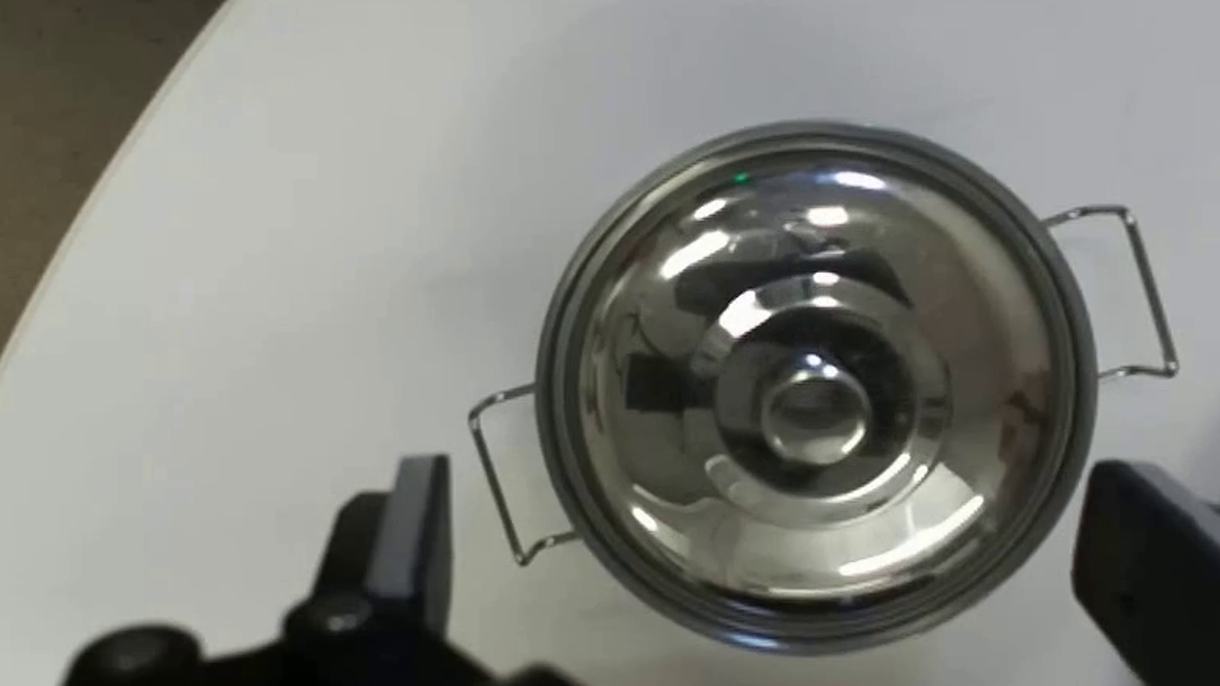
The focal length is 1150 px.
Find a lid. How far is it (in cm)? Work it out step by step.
Pixel: (818, 353)
Endpoints: (541, 357), (1089, 418)
Span in the image = √((1089 - 541)² + (418 - 357)²) = 551 px
True span ≈ 9.6 cm
Depth = focal length × true span / span in the image = 1150 × 9.6 / 551 = 20.0 cm
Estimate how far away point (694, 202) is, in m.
0.205
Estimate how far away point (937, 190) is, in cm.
19.8
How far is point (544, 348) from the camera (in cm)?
21.7
